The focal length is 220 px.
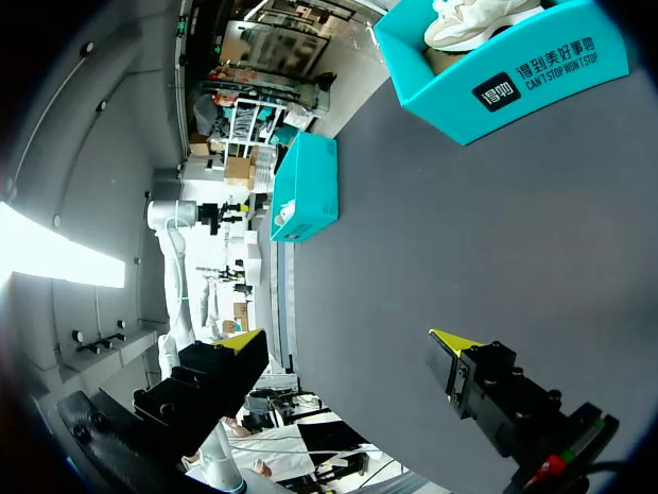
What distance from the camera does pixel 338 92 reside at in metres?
2.682

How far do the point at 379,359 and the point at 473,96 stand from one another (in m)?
0.519

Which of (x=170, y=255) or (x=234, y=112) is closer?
(x=170, y=255)

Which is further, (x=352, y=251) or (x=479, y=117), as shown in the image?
(x=352, y=251)

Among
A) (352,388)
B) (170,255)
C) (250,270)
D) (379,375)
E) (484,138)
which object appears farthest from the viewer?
(250,270)

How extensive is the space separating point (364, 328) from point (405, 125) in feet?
1.577

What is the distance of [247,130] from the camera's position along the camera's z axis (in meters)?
3.402

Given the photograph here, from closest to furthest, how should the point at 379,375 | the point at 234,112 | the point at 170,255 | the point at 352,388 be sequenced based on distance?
the point at 379,375 → the point at 352,388 → the point at 170,255 → the point at 234,112

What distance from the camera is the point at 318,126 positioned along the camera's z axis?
3223 mm

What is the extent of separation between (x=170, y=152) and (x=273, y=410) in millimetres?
5041

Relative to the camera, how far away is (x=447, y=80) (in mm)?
169

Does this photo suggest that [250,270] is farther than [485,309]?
Yes

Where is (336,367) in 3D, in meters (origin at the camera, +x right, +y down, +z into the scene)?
(0.019, 0.376, 0.629)

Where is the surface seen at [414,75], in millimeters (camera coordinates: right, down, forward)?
(131, -282, 265)

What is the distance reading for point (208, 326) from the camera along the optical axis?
1443mm

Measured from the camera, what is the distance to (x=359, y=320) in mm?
536

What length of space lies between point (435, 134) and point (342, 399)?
0.757 metres

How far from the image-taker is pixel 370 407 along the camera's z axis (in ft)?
1.492

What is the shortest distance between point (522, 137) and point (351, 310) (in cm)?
53.7

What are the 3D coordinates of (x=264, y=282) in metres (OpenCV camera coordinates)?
(-0.572, 0.306, 1.906)

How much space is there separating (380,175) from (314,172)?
0.793 feet

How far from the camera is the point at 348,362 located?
570 millimetres

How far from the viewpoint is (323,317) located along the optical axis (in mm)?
733
